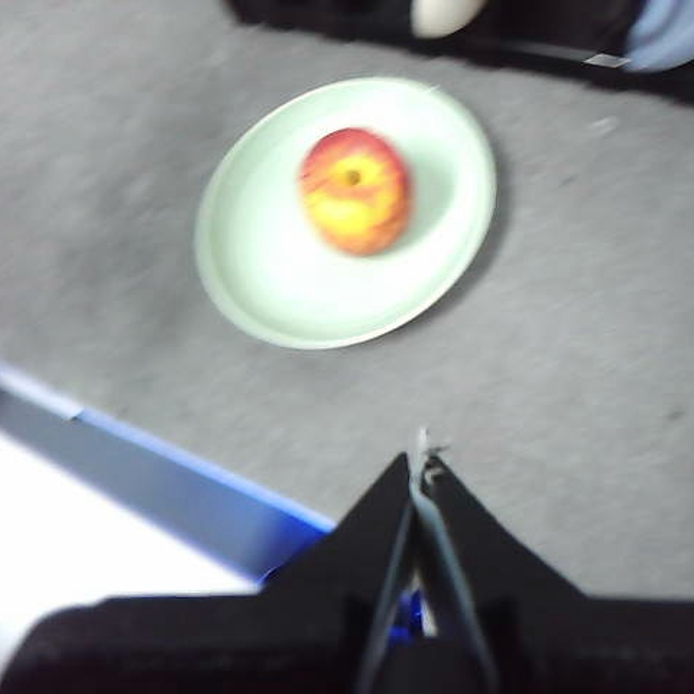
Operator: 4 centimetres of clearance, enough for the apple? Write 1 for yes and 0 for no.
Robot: 0
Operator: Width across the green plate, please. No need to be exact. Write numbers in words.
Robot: twenty-one centimetres
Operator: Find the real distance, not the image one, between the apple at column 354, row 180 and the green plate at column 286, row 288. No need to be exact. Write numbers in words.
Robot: nine centimetres
